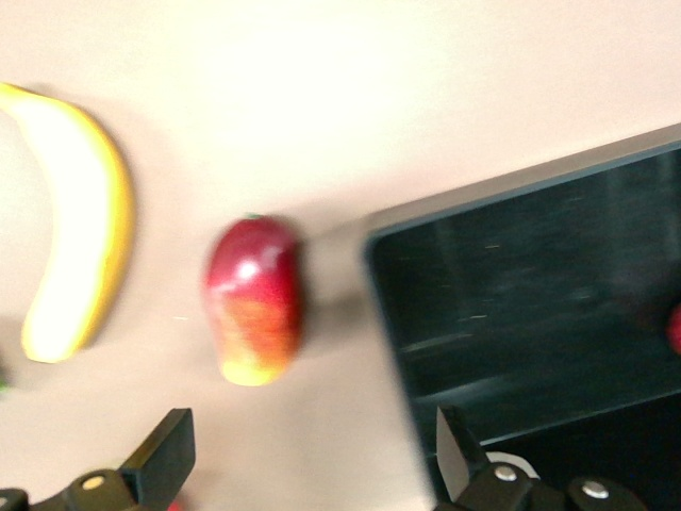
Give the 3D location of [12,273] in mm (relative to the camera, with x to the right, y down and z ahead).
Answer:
(-246, 10, 304)

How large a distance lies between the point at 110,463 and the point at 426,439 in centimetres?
27.3

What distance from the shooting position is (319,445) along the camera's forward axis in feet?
1.162

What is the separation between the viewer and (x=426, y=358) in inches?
13.10

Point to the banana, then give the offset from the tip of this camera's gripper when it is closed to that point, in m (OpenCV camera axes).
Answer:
(80, 213), offset (-0.165, -0.093, 0.108)

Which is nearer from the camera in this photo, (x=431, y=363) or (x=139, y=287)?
(x=139, y=287)

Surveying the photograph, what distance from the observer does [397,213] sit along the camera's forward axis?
0.301 meters

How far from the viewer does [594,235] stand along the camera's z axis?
0.310 meters

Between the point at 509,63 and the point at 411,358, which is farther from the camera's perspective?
the point at 411,358

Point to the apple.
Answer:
(676, 329)

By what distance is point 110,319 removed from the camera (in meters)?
0.317

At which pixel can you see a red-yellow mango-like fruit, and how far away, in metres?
(253, 299), 0.259 metres

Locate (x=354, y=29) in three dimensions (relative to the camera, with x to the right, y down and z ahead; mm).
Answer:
(7, -152, 269)

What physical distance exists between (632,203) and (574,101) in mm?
89

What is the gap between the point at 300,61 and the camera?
27.3 cm

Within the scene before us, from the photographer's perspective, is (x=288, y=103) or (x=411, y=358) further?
(x=411, y=358)

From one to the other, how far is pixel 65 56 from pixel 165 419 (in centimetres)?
25.7

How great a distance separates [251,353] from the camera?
0.898ft

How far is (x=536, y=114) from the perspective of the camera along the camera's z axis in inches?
11.33

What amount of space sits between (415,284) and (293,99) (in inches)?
6.30
